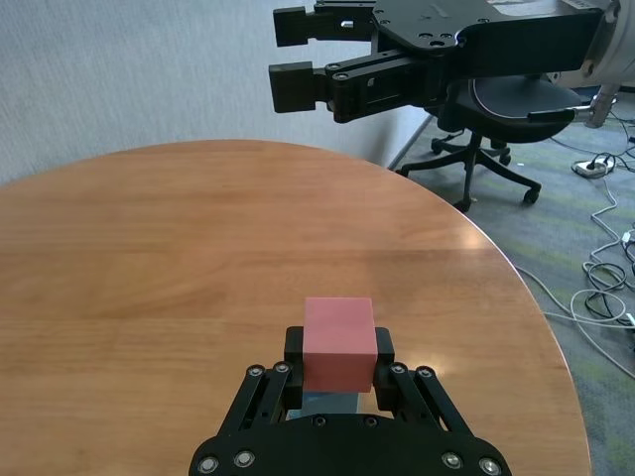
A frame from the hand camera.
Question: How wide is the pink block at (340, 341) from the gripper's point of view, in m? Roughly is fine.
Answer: My estimate is 0.03 m.

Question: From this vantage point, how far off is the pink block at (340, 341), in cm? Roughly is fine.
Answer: Maybe 15 cm.

